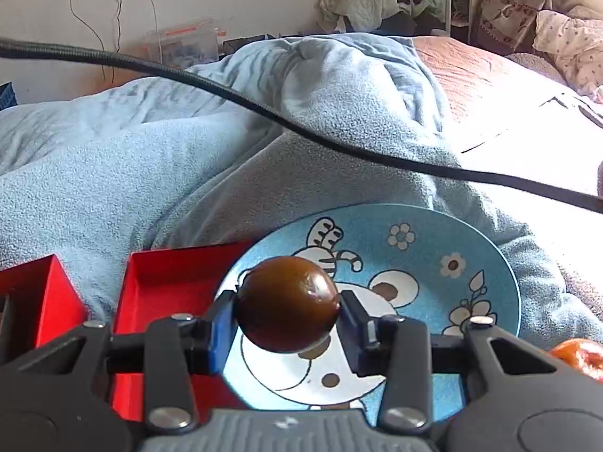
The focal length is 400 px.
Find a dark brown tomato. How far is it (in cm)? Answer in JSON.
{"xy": [286, 303], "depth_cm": 13.2}
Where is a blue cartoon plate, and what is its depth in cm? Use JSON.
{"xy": [465, 256], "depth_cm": 27.2}
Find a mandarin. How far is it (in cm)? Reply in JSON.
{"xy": [587, 360], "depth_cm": 10.8}
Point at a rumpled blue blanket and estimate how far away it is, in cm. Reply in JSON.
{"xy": [118, 160], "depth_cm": 40.8}
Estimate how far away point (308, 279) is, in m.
0.138
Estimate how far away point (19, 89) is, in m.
1.524
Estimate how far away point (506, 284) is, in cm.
22.9
